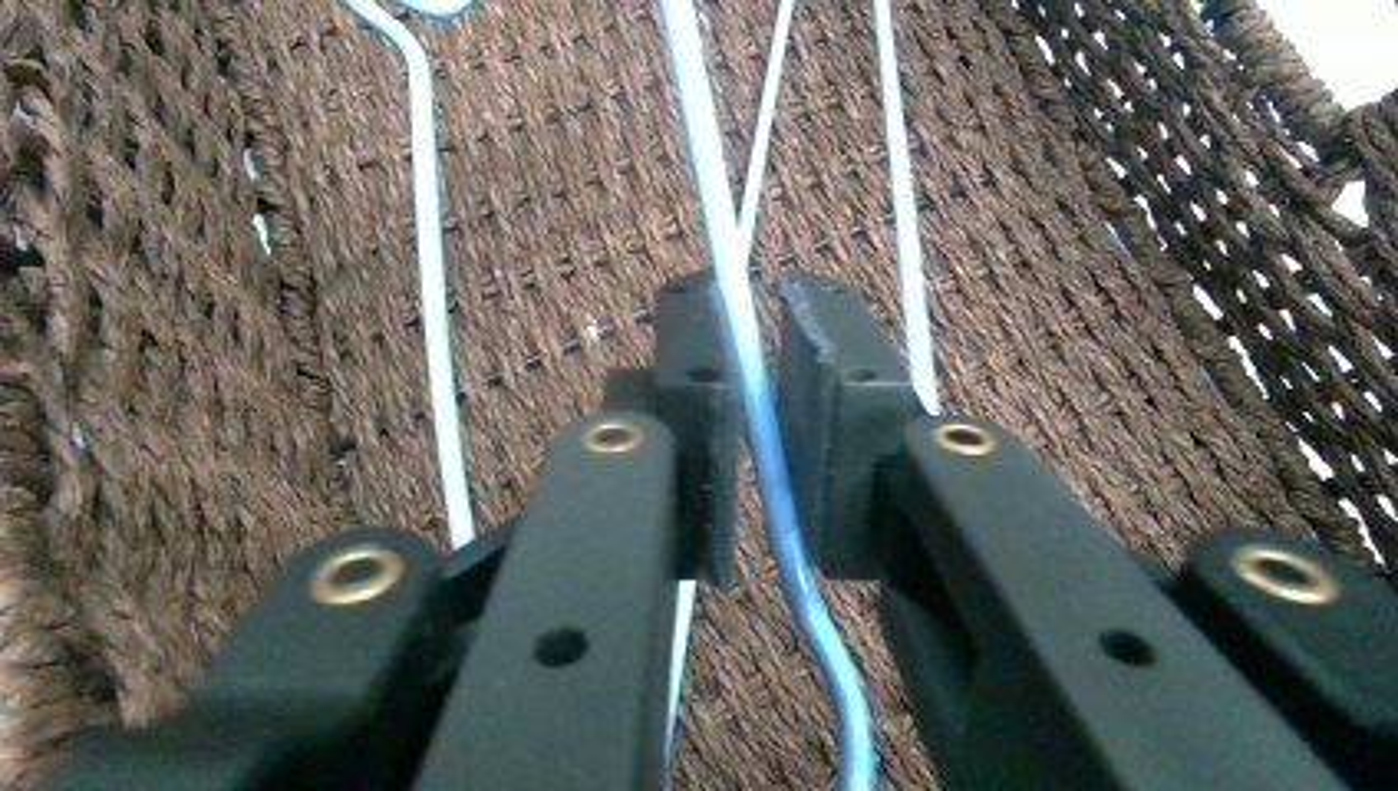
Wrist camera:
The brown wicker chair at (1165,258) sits 221 millimetres from the camera.
